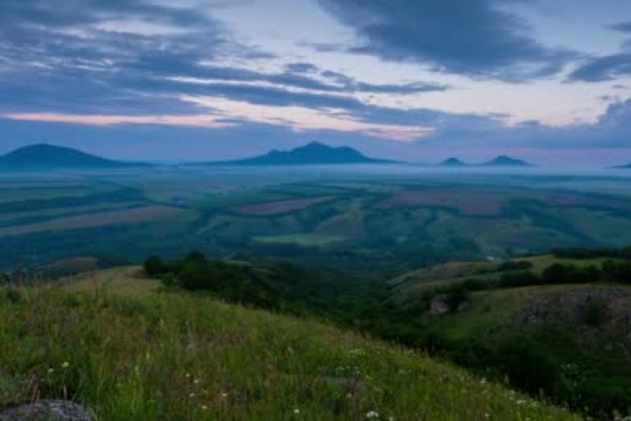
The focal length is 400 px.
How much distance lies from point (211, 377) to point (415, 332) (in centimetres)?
3657

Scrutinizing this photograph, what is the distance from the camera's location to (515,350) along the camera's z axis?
3003 cm

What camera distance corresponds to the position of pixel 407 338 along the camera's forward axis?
3518 cm

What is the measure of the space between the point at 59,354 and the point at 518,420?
260 inches

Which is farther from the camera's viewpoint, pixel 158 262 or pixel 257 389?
pixel 158 262

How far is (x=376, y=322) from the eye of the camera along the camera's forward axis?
4271cm

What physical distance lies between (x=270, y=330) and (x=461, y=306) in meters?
60.8

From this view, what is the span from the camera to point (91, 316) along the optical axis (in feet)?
30.8

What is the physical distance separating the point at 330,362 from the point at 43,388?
441 centimetres

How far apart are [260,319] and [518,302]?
5394 cm

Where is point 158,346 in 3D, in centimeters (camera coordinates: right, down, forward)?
(-260, 233, 743)

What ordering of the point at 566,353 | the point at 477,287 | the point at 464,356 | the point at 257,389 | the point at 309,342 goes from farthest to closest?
the point at 477,287 → the point at 566,353 → the point at 464,356 → the point at 309,342 → the point at 257,389

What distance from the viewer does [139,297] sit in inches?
515

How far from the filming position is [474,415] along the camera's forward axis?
18.1 feet

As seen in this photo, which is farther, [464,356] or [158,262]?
[158,262]

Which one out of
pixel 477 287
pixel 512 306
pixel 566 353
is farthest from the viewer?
pixel 477 287

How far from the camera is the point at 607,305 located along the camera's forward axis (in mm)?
46539

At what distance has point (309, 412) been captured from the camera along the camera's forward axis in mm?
4987

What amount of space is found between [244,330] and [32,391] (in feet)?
15.3

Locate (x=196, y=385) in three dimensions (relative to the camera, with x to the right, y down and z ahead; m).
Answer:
(-1.50, 2.31, 5.69)

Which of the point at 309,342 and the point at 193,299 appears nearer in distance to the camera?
the point at 309,342

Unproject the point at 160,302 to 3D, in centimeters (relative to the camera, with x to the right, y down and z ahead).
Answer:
(-435, 265, 1250)

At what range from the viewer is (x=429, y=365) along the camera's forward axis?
917cm
